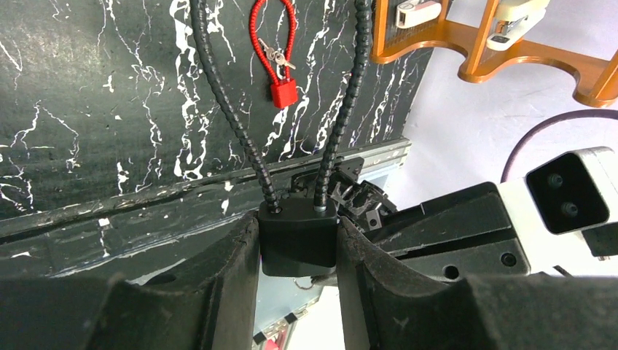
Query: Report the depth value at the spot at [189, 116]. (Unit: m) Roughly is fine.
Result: 0.37
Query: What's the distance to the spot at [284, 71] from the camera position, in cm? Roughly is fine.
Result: 42
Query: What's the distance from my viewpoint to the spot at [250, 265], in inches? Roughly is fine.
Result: 4
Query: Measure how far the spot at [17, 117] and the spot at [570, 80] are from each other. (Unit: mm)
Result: 769
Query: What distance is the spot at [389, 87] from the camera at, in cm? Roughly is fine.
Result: 61
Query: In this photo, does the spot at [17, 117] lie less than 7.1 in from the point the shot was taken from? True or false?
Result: false
